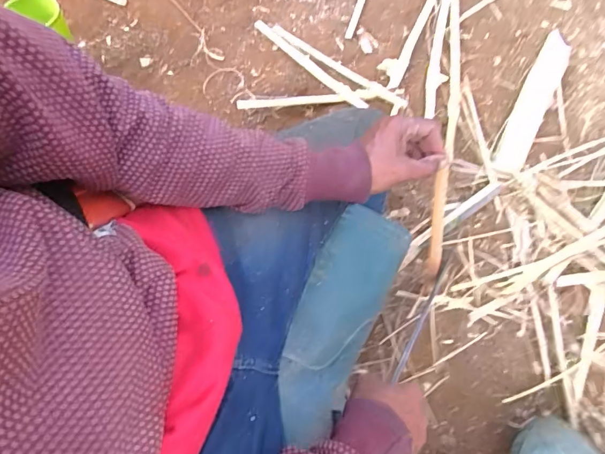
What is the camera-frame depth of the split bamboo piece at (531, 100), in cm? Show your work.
Edges: (562, 37), (502, 171)
True size parallel to the image plane ≈ 22.6 cm
Apparent size = √((562 − 502)² + (171 − 37)²) = 147 px
Focal length ≈ 430 px
Distance = focal length × true size ÷ apparent size = 430 × 22.6 ÷ 147 = 66.1 cm
